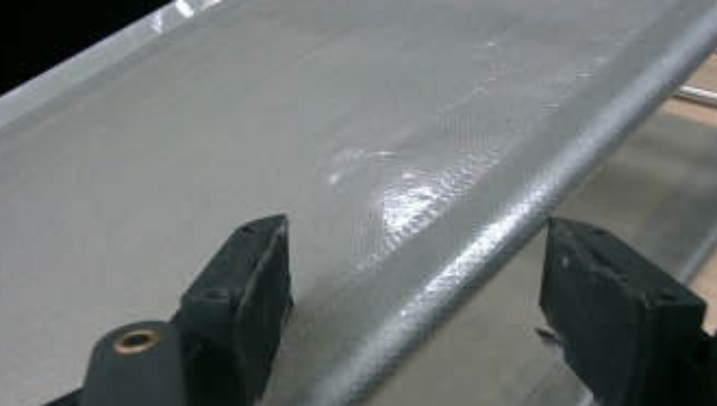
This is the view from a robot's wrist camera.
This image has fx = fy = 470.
1. Camera distance of pixel (696, 320)?
[A] 0.8 cm
[B] 1.6 cm
[C] 6.4 cm
[D] 3.2 cm
C
2. What's the 3D distance pixel (520, 216) to pixel (409, 57)?
[A] 24.1 cm
[B] 13.8 cm
B
3. I'd like to know how much farther pixel (309, 107) is than pixel (90, 289) from where the camera is.
[A] 4.5 cm
[B] 2.5 cm
A
4. What's the depth of pixel (235, 252) in this frame?
[A] 2.7 cm
[B] 1.5 cm
[C] 8.7 cm
[D] 4.8 cm
C
5. I'm checking: pixel (281, 35) further than 15 cm from the camera?
[A] Yes
[B] No
A
6. From where this photo was taken, how far away is pixel (409, 57)?
[A] 43.0 cm
[B] 21.8 cm
B
7. How far from pixel (90, 289) is pixel (281, 35)?
[A] 17.4 cm
[B] 36.6 cm
[C] 8.3 cm
A
8. Distance of pixel (520, 216) from the lens?
[A] 6.0 cm
[B] 9.9 cm
B
